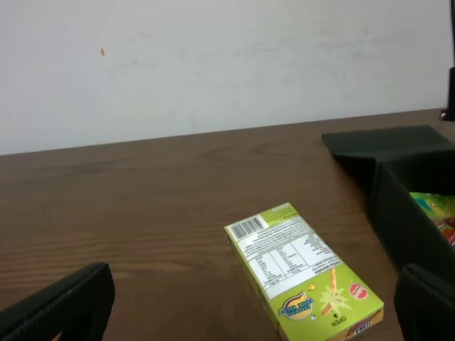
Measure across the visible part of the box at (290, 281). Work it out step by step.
Actual size ≈ 7.7 cm
Edge pixels: (260, 299), (335, 255)
Apparent size = √((335 - 260)² + (299 - 255)²) = 87 px
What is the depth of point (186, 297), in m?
0.291
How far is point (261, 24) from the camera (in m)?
0.523
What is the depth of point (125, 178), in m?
0.491
